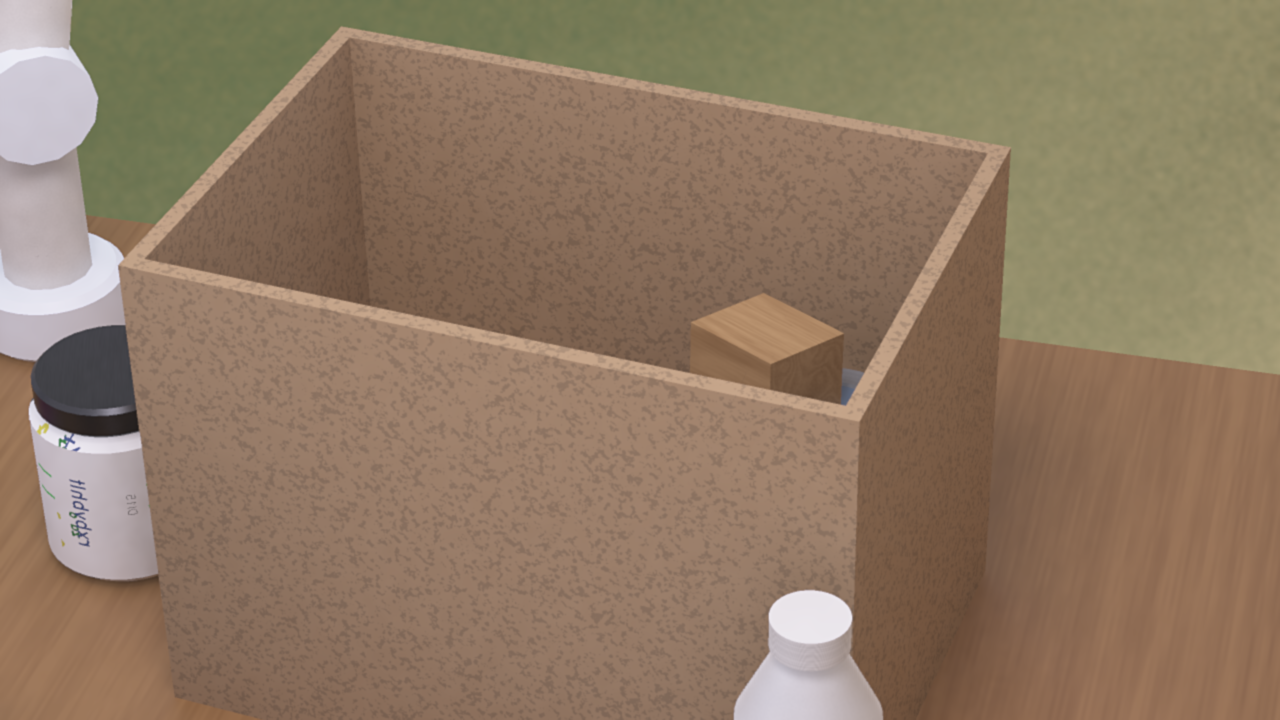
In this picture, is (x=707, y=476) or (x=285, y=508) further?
(x=285, y=508)

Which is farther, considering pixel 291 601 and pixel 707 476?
pixel 291 601

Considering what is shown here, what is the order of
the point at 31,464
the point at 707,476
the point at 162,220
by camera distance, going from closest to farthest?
the point at 707,476
the point at 162,220
the point at 31,464

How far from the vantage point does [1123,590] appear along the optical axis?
1.397 metres

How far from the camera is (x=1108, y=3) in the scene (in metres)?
3.231

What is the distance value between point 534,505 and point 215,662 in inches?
7.61

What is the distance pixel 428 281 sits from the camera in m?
1.426

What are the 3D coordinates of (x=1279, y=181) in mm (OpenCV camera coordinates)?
(595, -166, 2946)

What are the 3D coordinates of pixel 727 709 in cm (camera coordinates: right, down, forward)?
(3.4, 13.6, 123.4)

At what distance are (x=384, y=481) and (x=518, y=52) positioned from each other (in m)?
1.966

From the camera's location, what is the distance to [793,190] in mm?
1325

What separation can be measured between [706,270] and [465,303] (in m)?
0.124

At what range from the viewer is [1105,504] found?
1.448m

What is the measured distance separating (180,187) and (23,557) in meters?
1.567

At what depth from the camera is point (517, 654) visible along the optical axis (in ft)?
4.131

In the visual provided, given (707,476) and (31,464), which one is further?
(31,464)

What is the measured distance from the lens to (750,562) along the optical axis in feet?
3.895

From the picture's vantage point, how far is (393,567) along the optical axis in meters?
1.258

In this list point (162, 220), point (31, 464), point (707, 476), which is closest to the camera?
point (707, 476)

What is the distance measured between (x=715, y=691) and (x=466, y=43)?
2.013 meters

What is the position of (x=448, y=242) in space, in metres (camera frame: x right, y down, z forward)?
(-0.085, -0.052, 1.409)

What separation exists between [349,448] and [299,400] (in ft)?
0.089

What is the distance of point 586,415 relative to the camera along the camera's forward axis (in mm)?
1177
